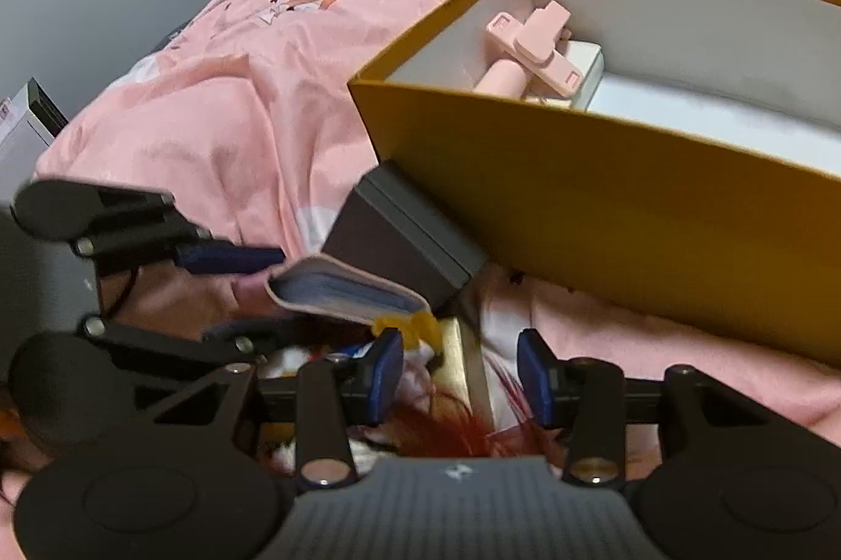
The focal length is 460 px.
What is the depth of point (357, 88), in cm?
20.4
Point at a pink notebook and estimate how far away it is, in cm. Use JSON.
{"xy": [348, 295], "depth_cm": 19.4}
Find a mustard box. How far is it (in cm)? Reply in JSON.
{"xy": [683, 234], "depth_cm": 16.7}
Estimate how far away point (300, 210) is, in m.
0.274
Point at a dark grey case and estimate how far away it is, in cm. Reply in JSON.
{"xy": [403, 240], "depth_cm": 21.3}
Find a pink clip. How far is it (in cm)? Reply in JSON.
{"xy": [531, 44], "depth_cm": 28.3}
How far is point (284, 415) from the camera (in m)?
0.085
